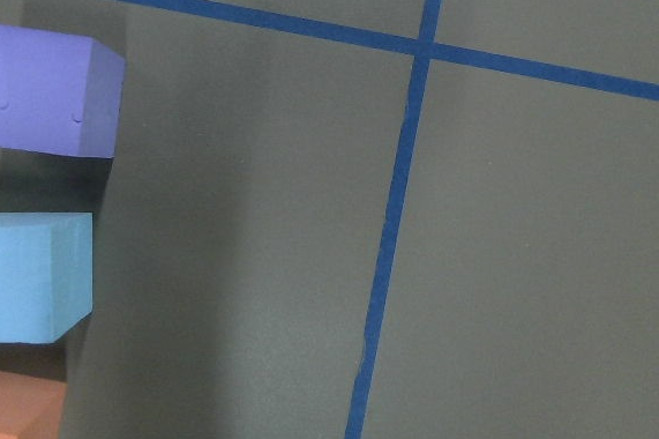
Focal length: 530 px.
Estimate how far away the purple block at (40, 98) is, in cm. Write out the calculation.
Actual size ≈ 6.0 cm
Opposite edges: (33, 151), (49, 32)
Size in the image = √((49 - 33)² + (151 - 32)²) = 120 px
Distance from the camera = focal length · actual size / size in the image = 530 · 6.0 / 120 = 26.5 cm
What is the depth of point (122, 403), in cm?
33.0
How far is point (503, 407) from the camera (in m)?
0.336
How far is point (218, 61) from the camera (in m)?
0.328
